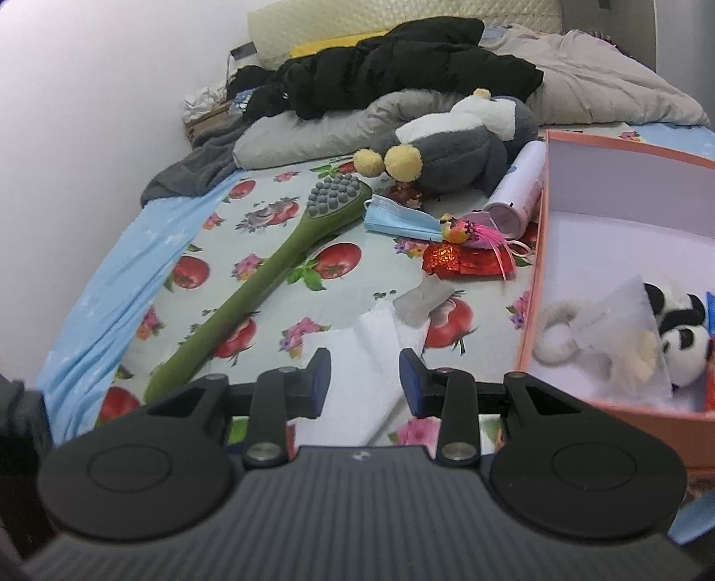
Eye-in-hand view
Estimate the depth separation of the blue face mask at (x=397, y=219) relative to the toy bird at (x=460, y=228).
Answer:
about 6.8 cm
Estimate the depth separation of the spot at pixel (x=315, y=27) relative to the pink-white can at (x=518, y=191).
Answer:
about 112.0 cm
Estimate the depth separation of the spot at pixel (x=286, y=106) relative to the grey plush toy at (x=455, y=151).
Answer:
about 43.0 cm
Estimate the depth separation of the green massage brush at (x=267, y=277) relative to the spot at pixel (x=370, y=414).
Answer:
about 15.0 cm
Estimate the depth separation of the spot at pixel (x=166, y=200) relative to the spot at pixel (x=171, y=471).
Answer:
about 78.7 cm
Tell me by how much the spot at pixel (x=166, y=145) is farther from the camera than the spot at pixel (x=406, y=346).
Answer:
about 120.5 cm
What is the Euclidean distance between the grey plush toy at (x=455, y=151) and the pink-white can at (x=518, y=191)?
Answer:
about 9.6 cm
